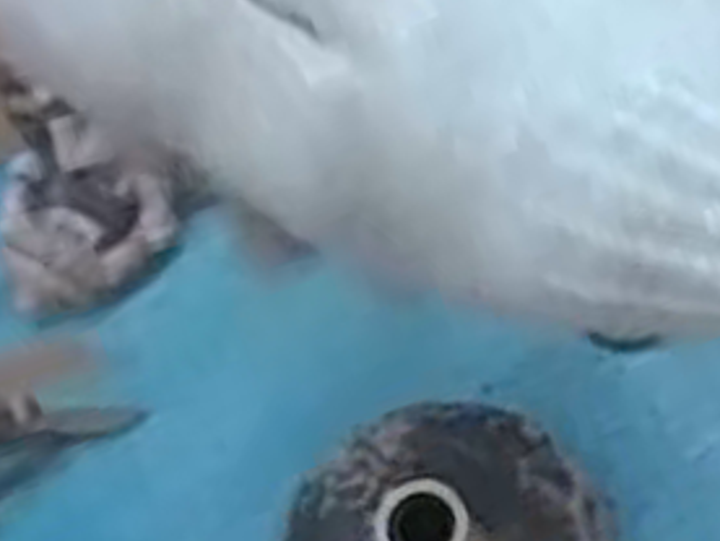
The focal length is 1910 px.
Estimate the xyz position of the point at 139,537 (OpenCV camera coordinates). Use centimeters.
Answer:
(-5.4, 6.6, 48.8)

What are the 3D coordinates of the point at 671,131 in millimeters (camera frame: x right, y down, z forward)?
(45, -20, 273)

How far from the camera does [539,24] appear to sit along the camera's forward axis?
0.274m

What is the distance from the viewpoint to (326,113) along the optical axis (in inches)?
10.87

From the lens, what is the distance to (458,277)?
0.917ft

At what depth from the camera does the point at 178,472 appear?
49.2cm

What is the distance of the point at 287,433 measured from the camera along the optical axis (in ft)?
1.613

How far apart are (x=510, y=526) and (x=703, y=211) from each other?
0.199 meters

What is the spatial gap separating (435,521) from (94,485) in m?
0.104

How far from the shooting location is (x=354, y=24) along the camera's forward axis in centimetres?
27.5

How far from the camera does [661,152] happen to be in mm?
273

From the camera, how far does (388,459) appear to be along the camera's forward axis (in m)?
0.469

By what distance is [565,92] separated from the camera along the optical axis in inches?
10.72

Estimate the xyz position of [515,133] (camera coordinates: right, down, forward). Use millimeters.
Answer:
(22, -19, 272)

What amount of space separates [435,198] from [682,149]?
3.6cm
